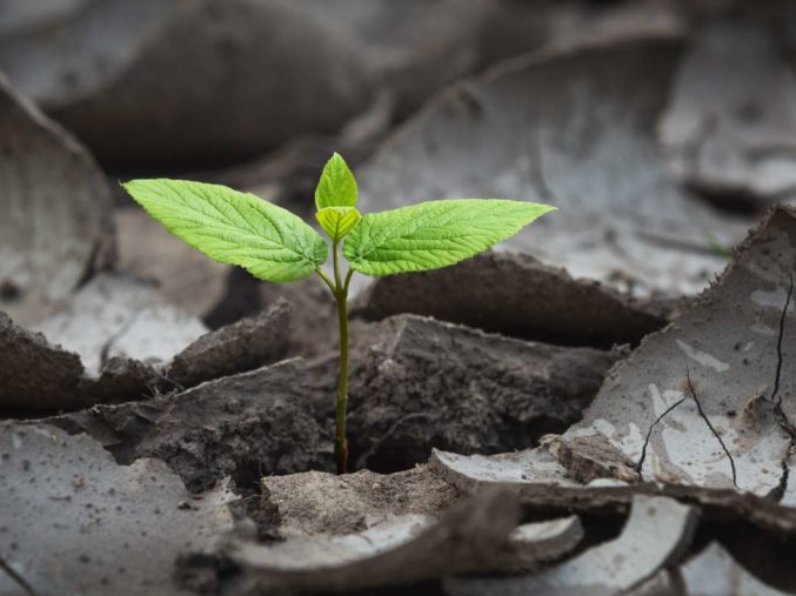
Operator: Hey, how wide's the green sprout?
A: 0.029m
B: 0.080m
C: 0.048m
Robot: B
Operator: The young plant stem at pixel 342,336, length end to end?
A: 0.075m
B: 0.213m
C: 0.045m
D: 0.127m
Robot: C
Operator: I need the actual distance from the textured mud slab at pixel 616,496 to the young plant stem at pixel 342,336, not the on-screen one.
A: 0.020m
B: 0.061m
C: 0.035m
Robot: B
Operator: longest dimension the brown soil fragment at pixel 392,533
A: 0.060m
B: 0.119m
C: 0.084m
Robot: A
